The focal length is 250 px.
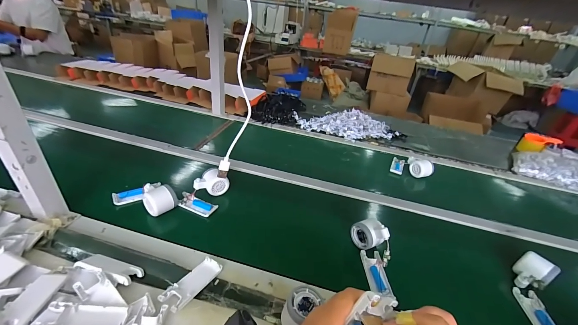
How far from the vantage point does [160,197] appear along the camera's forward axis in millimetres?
549

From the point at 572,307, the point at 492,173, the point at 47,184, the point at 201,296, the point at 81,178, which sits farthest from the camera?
the point at 572,307

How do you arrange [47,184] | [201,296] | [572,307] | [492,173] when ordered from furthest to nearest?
1. [572,307]
2. [492,173]
3. [47,184]
4. [201,296]

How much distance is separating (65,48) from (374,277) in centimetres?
272.9

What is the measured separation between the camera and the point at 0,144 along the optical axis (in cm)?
42.5

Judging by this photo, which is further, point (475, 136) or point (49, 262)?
point (475, 136)

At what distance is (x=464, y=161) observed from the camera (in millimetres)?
964

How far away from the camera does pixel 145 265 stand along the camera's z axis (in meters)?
0.446

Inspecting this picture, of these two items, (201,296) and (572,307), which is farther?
(572,307)

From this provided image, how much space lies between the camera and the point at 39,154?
0.459 m

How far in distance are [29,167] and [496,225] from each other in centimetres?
105.1

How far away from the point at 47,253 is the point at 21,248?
0.038 meters

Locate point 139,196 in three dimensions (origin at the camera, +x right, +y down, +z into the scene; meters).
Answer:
(-0.355, 0.081, 0.594)

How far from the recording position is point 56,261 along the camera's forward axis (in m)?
0.453

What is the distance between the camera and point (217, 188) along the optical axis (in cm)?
63.6

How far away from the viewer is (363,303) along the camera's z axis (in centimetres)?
24.7

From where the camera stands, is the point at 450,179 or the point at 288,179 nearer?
the point at 288,179

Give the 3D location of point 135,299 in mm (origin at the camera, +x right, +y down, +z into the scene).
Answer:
(-243, 217, 397)

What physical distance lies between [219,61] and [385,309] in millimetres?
957

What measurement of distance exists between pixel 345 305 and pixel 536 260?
50.0cm

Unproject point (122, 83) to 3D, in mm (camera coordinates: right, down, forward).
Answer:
(-827, -390, 1241)

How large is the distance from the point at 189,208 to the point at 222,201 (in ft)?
0.295

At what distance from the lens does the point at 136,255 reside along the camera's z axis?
452 millimetres
